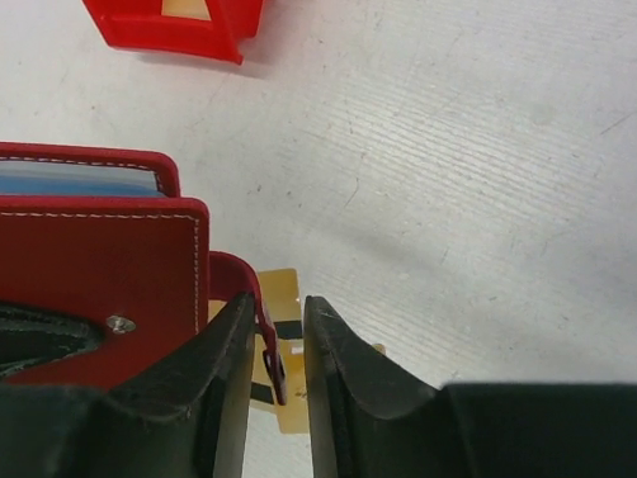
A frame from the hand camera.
Seen from the camera, the point at (196,20) lies at a depth of 31.4 cm.
In this photo, of the point at (46,365) and the point at (555,133), the more distant one is the point at (555,133).
Compared with the point at (447,9), the point at (253,55) is farther from the lens by 5.3 cm.
The 3D distance between the point at (447,9) and the point at (401,55) comes to 3.5 cm.
